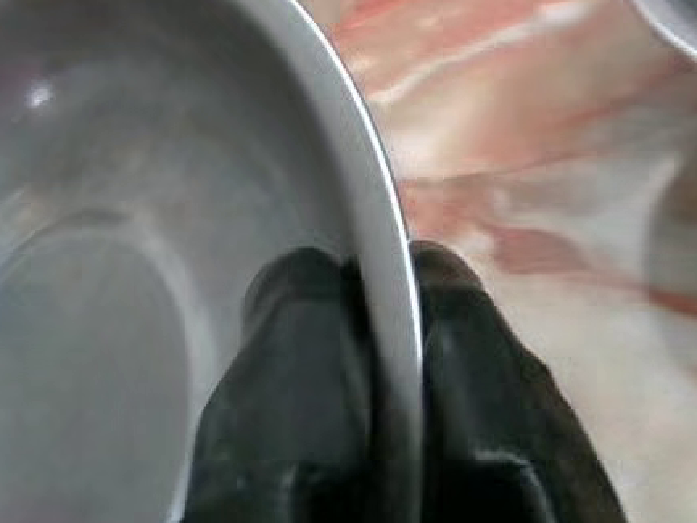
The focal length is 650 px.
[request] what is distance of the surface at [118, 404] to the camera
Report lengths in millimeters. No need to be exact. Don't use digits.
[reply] one hundred twenty-four millimetres
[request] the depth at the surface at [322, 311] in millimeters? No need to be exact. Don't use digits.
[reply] sixty-eight millimetres
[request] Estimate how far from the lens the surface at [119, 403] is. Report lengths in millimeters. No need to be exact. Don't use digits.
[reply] one hundred twenty-four millimetres
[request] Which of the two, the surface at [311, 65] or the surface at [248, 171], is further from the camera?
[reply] the surface at [248, 171]
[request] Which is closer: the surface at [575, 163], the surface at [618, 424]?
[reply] the surface at [618, 424]
